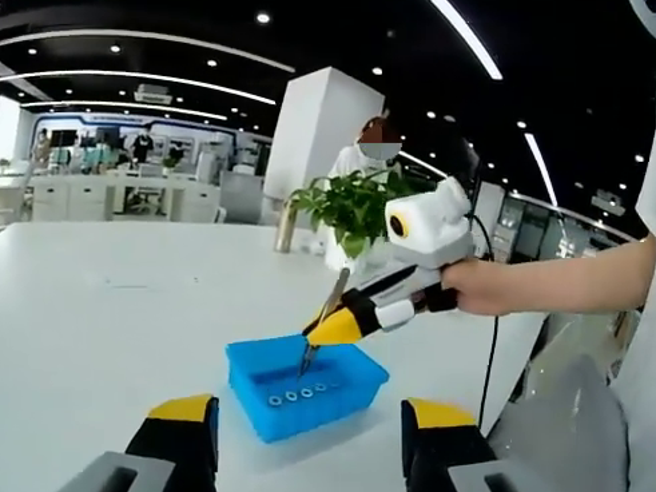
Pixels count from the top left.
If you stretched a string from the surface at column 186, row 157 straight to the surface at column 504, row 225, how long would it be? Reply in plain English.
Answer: The direct distance between the surface at column 186, row 157 and the surface at column 504, row 225 works out to 626.9 cm.
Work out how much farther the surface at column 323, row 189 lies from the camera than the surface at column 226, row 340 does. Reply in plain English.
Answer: Relative to the surface at column 226, row 340, the surface at column 323, row 189 is further back by 43.3 cm.
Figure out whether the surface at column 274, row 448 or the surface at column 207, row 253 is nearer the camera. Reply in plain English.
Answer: Of the two, the surface at column 207, row 253 and the surface at column 274, row 448, the one nearest the camera is the surface at column 274, row 448.
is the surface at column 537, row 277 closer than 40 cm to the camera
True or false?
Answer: true
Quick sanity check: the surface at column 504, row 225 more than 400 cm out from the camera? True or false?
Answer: true
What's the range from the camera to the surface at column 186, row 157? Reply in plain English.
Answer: Along the camera's viewing axis, the surface at column 186, row 157 is 430.8 cm out.
